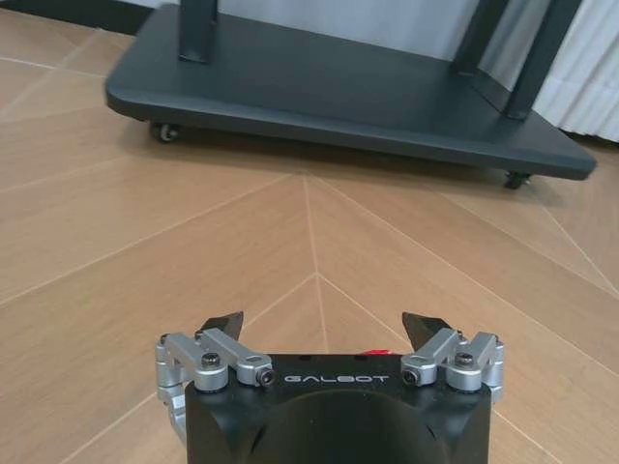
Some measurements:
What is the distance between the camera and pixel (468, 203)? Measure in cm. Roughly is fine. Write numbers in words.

fifty-eight centimetres

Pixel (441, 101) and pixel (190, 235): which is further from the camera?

pixel (441, 101)

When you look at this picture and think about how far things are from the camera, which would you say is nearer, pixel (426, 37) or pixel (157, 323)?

pixel (157, 323)

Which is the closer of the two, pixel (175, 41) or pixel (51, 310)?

pixel (51, 310)

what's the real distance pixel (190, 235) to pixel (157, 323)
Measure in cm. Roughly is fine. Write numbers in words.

eleven centimetres

